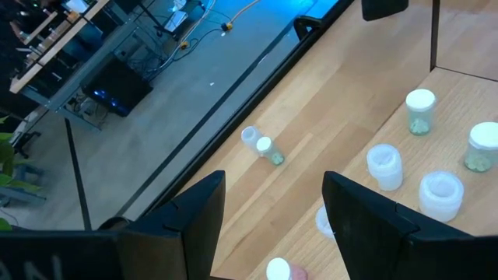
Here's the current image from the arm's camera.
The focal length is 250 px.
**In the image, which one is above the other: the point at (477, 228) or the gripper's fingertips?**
In the image, the gripper's fingertips are above the point at (477, 228).

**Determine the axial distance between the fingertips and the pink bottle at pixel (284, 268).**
The pink bottle at pixel (284, 268): 10.0cm.

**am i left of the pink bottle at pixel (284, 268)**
Yes

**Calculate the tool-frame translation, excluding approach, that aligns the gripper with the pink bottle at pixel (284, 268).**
It's 2.3cm to the right and 15.4cm down in the gripper's frame.

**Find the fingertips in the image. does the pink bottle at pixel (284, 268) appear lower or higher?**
The pink bottle at pixel (284, 268) is lower in the image.

